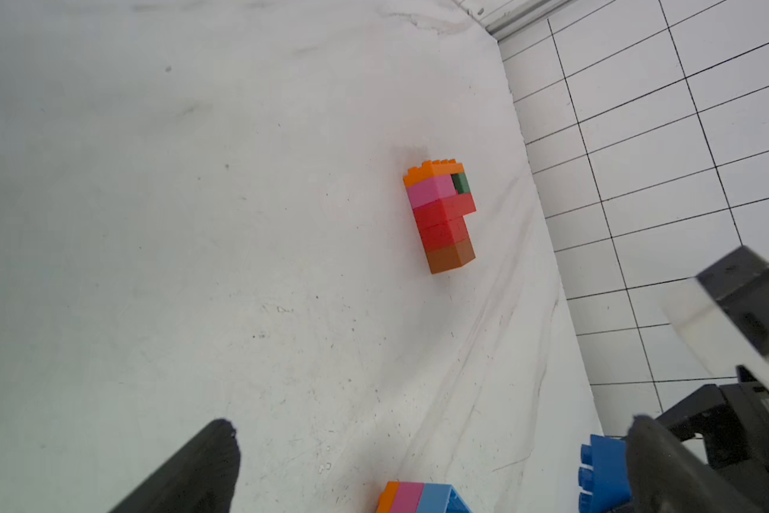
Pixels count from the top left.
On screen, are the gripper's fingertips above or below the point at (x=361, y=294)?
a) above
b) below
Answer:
b
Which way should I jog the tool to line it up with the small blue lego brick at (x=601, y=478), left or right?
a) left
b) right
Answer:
b
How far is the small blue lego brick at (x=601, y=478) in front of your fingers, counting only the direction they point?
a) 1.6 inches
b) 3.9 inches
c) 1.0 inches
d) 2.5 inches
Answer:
d
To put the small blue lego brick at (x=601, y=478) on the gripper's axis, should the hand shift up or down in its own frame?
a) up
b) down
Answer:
b
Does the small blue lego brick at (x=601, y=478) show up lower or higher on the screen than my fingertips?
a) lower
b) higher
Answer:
a
